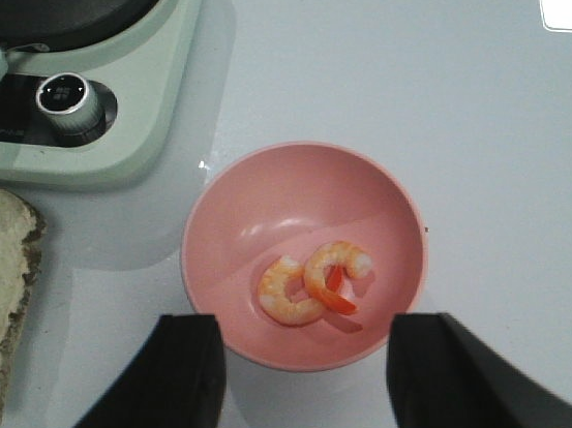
Input: I'd like the distance from the camera to the spot at column 151, row 154.
Output: 13.0 inches
Input: Depth check: is the spot at column 327, row 311 in front of the spot at column 432, row 28 from the camera's point of view? Return a boolean.
Output: true
Input: Quick one: depth of the spot at column 419, row 158?
Output: 14.6 inches
Input: does the spot at column 103, row 38 sit closer to the lens than the spot at column 371, row 19 does
Return a boolean.
Output: true
Input: Need depth of the spot at column 275, row 246 from the camera.
Output: 13.2 inches
Input: Work out how far the spot at column 151, row 154 is from the spot at column 103, row 38.
Output: 3.6 inches
Input: Let me check the distance from the spot at column 419, row 158 to the spot at column 371, row 19.
Output: 5.5 inches
